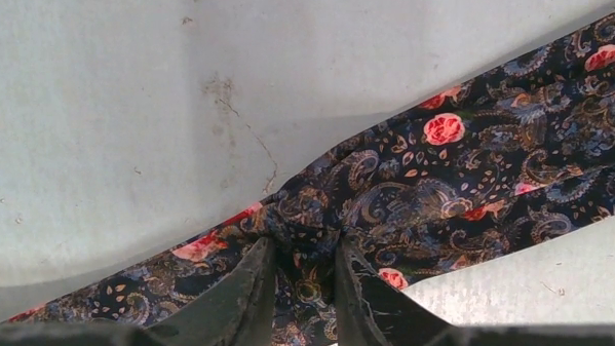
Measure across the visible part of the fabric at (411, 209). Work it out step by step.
Real span ≈ 5.5 cm
Opposite edges: (372, 127), (441, 273)
Span in the image = √((441 - 372)² + (273 - 127)²) = 161 px
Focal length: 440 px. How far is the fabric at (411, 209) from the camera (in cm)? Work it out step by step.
Distance from the camera = focal length · real span / span in the image = 440 · 5.5 / 161 = 15.0 cm
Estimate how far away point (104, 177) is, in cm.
14.8
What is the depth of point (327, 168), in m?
0.14
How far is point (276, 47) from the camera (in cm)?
14.0
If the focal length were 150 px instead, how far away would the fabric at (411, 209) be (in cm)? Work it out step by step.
Distance from the camera = focal length · real span / span in the image = 150 · 5.5 / 161 = 5.1 cm
